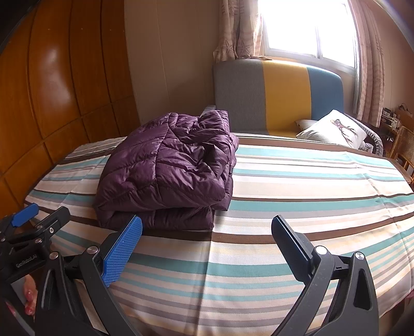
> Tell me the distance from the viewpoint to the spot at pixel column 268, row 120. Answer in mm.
1046 millimetres
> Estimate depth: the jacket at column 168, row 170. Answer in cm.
22.4 centimetres
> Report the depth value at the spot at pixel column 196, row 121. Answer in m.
0.349 metres
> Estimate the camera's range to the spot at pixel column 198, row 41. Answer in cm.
105.9 centimetres
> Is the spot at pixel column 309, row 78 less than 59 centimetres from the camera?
no
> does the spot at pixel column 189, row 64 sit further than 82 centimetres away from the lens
yes
